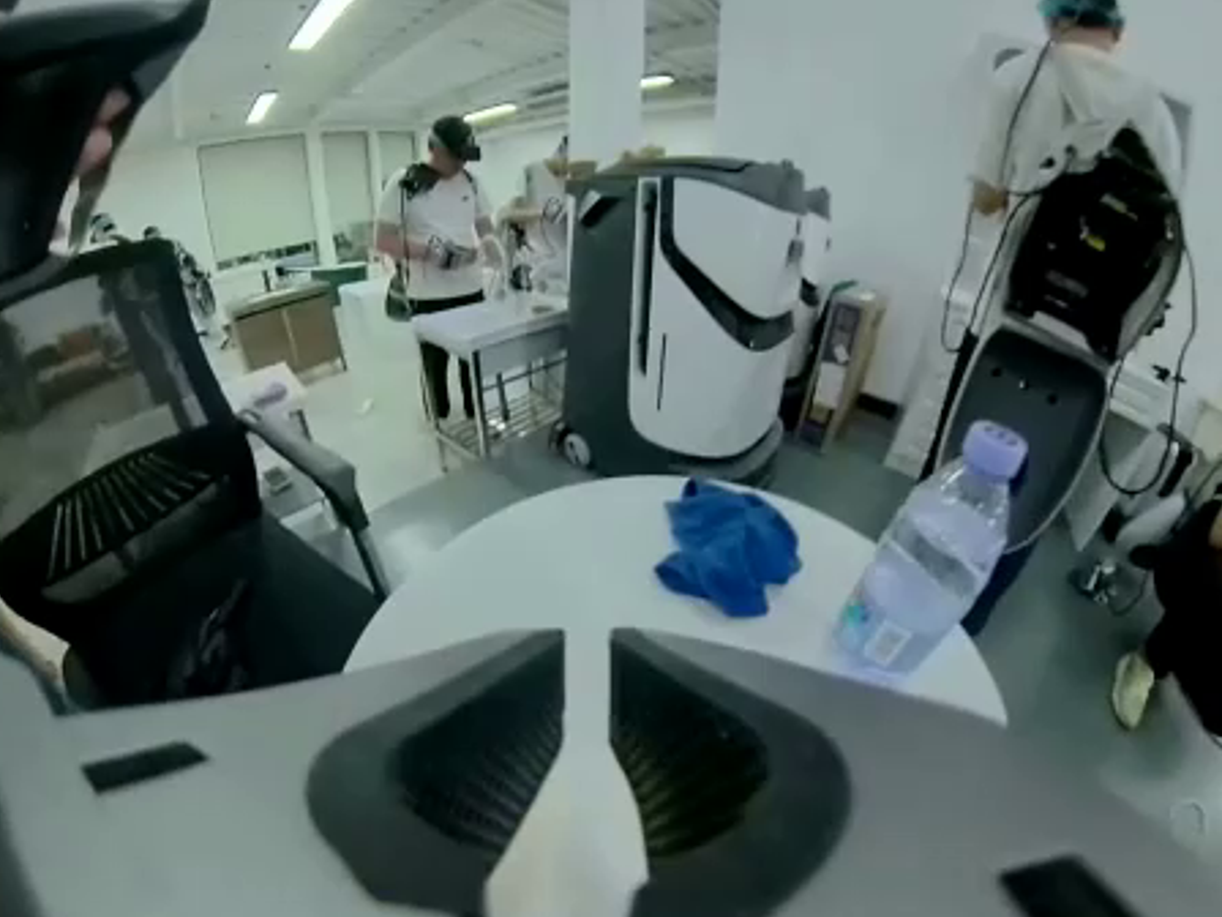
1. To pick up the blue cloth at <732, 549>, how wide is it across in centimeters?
11.3cm
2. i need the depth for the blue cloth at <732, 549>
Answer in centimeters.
30.0cm
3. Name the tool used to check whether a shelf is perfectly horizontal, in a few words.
A spirit level
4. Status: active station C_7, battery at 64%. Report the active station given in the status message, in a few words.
Station C_7
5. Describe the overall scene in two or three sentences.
The view is of a bright indoor workspace with white walls and ceiling lights, seen over a round white table holding a crumpled cloth and a plastic bottle. A large white and dark grey wheeled machine stands behind the table, and a black mesh-backed chair is on the left. Several people are around the room, including one in a white shirt and dark headgear standing at a workbench.
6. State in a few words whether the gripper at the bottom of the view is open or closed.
It looks open.
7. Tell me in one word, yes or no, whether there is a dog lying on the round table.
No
